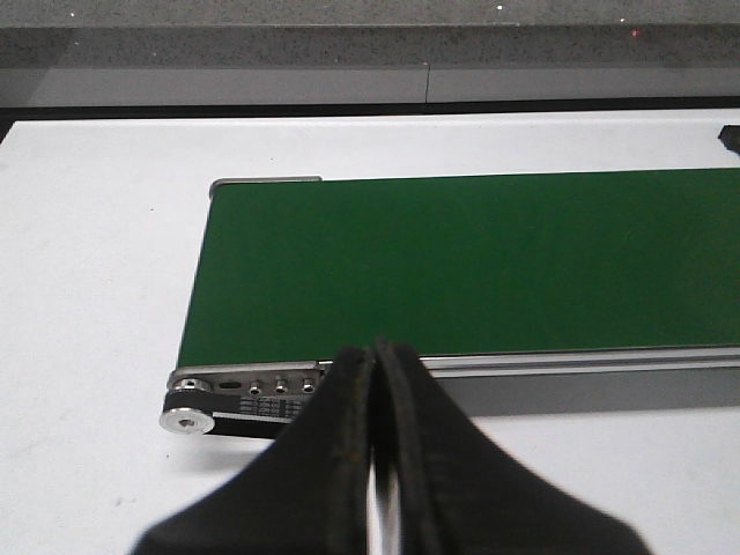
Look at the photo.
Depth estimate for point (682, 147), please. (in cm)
approx. 54.9 cm
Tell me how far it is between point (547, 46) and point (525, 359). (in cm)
approx. 34.1 cm
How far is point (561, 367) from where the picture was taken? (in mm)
approx. 319 mm
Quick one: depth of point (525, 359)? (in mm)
approx. 316 mm
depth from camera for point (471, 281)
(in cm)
approx. 35.0 cm
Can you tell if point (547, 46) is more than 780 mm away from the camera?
no
